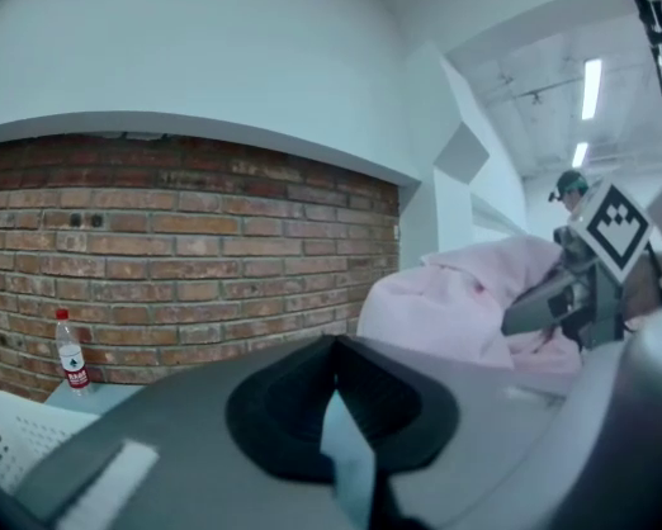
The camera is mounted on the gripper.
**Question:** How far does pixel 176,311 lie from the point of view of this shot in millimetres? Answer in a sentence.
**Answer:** Pixel 176,311 sits about 417 millimeters away.

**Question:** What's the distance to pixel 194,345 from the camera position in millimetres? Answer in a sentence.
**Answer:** Its depth is about 442 millimeters.

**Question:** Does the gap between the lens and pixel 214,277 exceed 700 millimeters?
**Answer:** no

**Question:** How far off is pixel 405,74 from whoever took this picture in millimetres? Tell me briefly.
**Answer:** About 647 millimeters from the camera.

